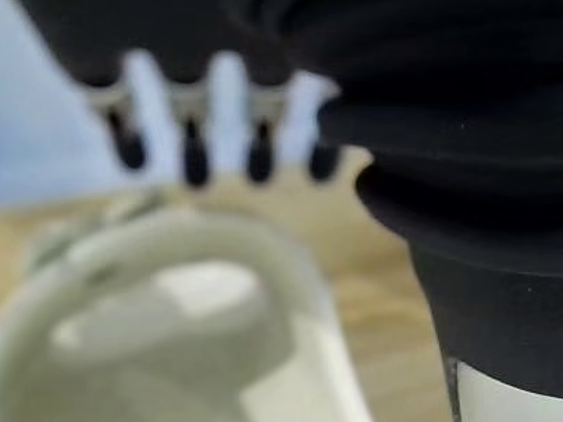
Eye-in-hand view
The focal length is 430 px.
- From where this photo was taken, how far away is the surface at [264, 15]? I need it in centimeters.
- 7.4 cm
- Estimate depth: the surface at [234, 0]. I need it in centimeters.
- 7.4 cm
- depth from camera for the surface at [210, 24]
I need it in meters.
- 0.102 m
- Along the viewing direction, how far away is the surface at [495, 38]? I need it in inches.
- 2.3 in
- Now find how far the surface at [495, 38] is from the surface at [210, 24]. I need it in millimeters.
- 64 mm
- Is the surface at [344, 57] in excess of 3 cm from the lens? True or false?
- true
